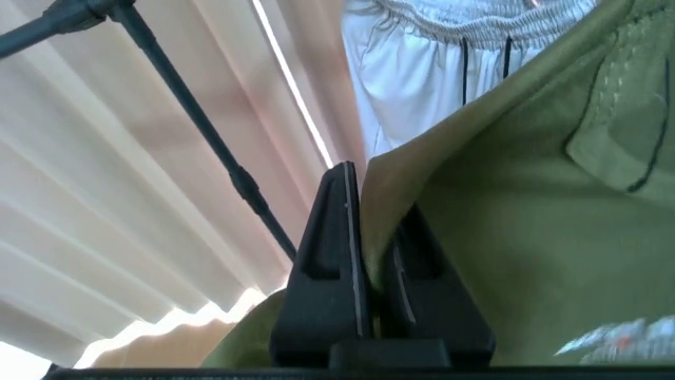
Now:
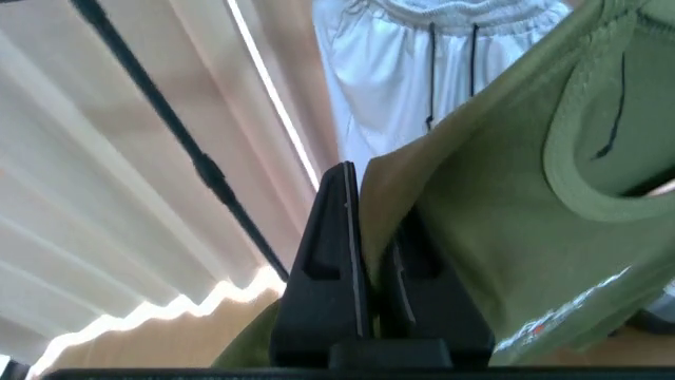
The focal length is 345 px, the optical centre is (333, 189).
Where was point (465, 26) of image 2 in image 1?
[499, 40]
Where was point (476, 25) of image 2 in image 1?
[510, 39]
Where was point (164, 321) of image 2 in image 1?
[194, 327]
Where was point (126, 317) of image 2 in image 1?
[157, 322]
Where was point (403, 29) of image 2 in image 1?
[434, 43]
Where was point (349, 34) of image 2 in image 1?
[379, 49]
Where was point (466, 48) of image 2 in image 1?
[499, 60]
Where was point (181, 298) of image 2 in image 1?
[211, 305]
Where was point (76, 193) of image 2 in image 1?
[117, 203]
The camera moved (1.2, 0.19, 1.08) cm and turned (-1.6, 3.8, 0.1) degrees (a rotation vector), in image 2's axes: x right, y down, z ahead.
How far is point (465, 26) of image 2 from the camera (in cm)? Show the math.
In image 1: (499, 40)
Lens distortion: small
Corrected for the turn = (499, 40) rotated by (1.6, -3.8, -0.1) degrees = (473, 33)
Parallax in x = 473 - 465 = 8 px, too small to triangulate
Depth ≈ 35.3 cm
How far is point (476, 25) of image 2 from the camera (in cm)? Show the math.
In image 1: (510, 39)
Lens distortion: small
Corrected for the turn = (510, 39) rotated by (1.6, -3.8, -0.1) degrees = (484, 32)
Parallax in x = 484 - 476 = 8 px, too small to triangulate
Depth ≈ 34.2 cm
